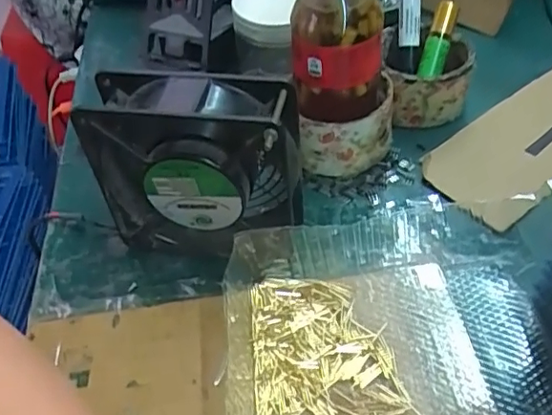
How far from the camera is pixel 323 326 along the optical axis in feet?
1.06

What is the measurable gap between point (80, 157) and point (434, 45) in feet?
0.96

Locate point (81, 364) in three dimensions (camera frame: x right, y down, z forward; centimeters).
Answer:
(-11.5, 9.3, 32.9)

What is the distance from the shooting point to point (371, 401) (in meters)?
0.29

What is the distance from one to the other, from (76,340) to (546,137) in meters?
0.36

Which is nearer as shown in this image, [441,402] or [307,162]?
[441,402]

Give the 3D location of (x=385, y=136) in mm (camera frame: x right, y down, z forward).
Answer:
(80, -52, 405)

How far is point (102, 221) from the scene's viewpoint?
397 millimetres

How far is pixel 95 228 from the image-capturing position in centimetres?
39.7

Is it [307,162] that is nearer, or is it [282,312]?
[282,312]

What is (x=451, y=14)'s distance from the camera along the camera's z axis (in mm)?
439

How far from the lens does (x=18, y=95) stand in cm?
81.4

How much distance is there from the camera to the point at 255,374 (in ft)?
1.02

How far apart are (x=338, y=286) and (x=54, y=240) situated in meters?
0.20

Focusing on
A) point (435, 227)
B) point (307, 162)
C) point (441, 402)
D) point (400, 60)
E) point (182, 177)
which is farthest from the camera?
point (400, 60)

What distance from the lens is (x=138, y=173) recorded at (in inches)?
13.66

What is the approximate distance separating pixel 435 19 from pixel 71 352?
1.165ft

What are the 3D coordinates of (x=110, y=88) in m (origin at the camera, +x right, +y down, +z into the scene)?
(-0.099, -0.071, 0.331)

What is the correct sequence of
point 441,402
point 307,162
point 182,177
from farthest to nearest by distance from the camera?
point 307,162 > point 182,177 > point 441,402

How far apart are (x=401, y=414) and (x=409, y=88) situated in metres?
0.24

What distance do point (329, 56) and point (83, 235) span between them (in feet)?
0.70

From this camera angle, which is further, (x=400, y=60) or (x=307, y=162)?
(x=400, y=60)

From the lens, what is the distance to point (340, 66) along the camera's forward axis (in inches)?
14.20
